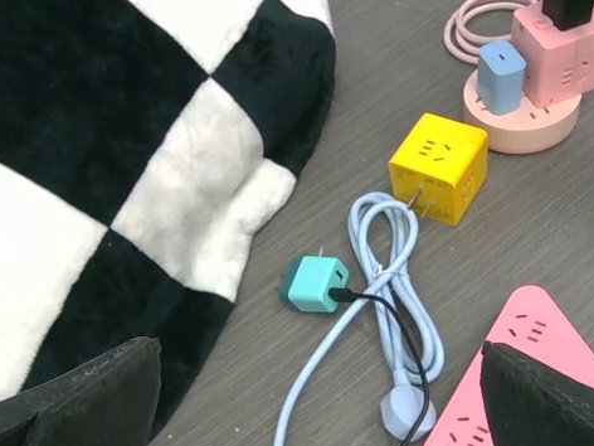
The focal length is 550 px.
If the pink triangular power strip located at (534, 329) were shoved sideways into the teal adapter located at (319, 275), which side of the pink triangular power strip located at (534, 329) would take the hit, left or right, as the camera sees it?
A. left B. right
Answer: A
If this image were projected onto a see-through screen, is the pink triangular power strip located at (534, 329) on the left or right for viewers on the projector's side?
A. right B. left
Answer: A
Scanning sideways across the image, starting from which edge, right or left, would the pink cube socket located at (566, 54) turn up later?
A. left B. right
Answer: A
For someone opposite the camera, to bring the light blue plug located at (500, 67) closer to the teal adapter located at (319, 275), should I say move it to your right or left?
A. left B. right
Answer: B
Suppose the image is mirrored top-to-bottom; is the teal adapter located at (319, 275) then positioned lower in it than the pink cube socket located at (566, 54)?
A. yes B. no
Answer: B
